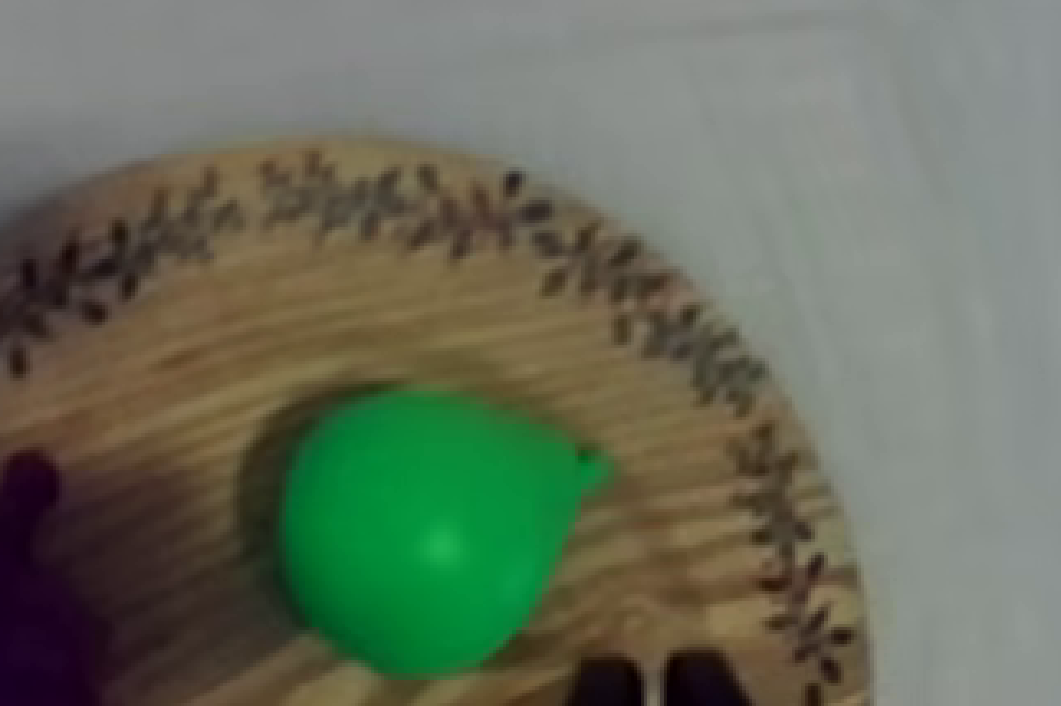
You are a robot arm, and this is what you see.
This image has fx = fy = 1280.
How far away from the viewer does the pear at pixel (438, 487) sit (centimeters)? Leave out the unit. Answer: 29.1
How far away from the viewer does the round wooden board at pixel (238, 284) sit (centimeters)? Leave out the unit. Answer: 32.7
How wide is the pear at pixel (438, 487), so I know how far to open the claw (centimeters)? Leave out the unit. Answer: 6.7
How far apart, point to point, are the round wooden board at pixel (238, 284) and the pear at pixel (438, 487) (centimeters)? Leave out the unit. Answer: 8.9
